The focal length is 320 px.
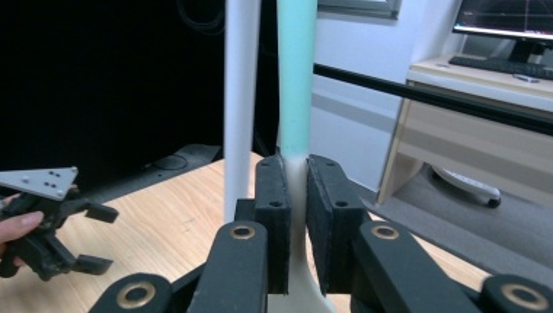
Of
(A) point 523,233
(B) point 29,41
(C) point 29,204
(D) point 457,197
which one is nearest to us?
(C) point 29,204

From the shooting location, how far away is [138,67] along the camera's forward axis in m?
1.570

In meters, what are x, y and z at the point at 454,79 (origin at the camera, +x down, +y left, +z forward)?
(-0.314, -0.725, 1.303)

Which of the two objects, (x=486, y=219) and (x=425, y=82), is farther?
(x=486, y=219)

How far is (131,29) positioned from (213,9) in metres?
0.447

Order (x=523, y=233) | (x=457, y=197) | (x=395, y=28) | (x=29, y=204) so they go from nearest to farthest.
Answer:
(x=29, y=204) → (x=395, y=28) → (x=523, y=233) → (x=457, y=197)

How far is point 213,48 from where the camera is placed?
1862 mm

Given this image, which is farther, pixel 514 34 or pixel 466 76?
pixel 514 34

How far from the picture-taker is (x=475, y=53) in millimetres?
1875

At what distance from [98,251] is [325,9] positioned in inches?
60.34

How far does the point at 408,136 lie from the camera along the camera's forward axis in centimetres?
156.5

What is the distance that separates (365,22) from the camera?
148.9 centimetres

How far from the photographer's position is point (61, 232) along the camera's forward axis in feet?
1.699

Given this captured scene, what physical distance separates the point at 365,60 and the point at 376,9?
0.225 metres

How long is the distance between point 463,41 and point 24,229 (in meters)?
2.141

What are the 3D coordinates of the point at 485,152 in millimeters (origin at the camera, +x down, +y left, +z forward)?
(-18, -880, 1349)

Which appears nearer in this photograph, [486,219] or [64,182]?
[64,182]

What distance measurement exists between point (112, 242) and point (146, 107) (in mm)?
1320

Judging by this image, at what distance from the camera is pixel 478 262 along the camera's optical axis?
1418 mm

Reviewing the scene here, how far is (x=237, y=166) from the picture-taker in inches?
8.96

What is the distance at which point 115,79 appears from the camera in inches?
59.22

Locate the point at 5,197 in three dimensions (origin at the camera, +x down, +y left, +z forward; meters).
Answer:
(0.048, 0.321, 0.362)

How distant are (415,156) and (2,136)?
182.8 centimetres
